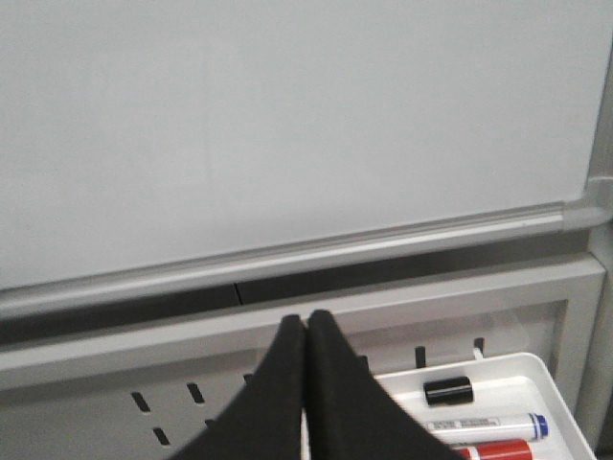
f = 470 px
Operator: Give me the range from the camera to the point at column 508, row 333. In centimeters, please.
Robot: 32.3 centimeters
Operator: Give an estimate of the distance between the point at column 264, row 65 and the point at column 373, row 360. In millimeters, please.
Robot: 222 millimeters
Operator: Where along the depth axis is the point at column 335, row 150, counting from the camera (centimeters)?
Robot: 23.3 centimeters
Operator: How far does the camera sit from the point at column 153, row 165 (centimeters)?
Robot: 23.1 centimeters
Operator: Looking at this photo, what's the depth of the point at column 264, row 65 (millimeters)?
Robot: 209 millimeters
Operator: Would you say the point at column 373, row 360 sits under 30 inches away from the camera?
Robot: yes
